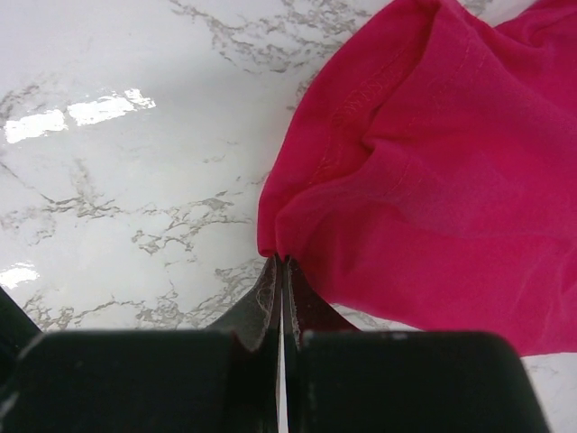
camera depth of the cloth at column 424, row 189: 13.6 centimetres
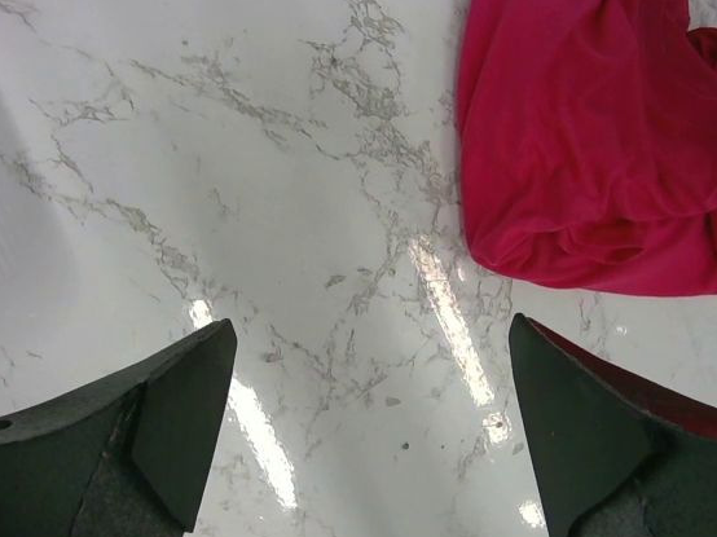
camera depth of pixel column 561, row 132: 31.0 centimetres
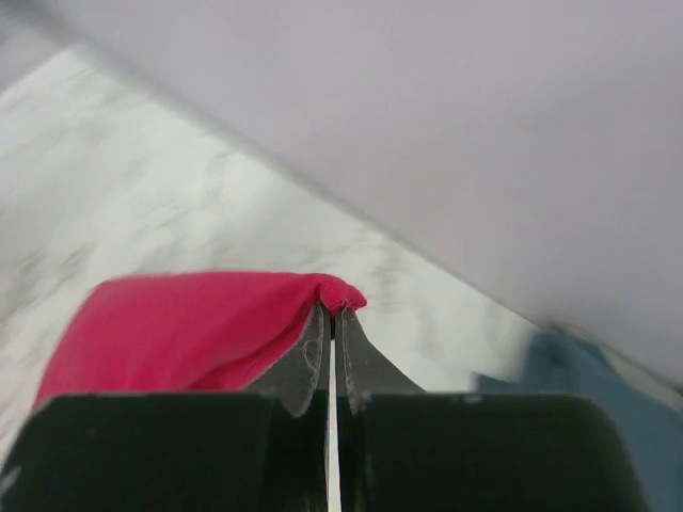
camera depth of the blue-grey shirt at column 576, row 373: 47.8 centimetres
